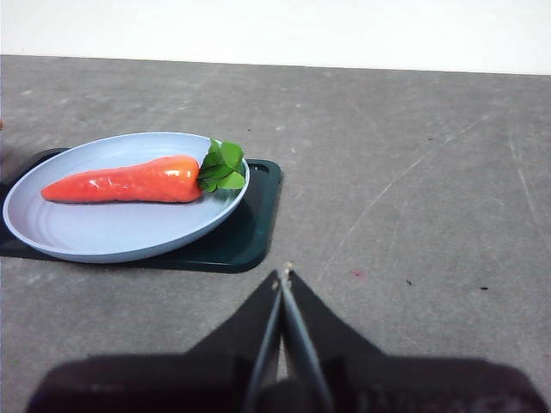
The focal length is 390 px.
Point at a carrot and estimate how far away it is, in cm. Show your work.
Pixel: (175, 178)
Edges: (72, 202), (241, 160)
Apparent size = √((241 - 72)² + (202 - 160)²) = 174 px
Real size ≈ 15.4 cm
Depth = focal length × real size / apparent size = 390 × 15.4 / 174 = 34.5 cm
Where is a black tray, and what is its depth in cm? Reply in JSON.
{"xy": [236, 247], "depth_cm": 30.8}
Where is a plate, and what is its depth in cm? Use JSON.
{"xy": [117, 231], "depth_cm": 32.1}
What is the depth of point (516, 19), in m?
0.641
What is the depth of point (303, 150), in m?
0.458
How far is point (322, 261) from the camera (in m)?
0.306
